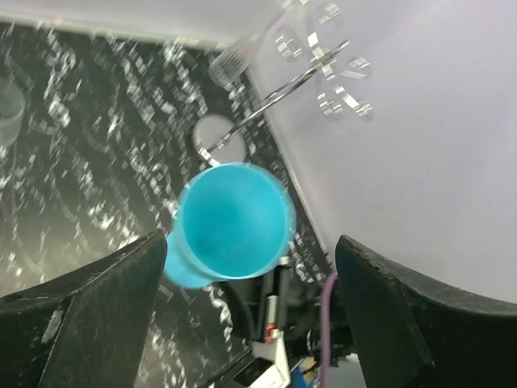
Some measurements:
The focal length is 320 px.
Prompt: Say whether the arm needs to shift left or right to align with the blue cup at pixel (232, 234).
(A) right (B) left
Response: B

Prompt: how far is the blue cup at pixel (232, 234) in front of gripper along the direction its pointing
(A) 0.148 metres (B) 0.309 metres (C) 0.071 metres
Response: C

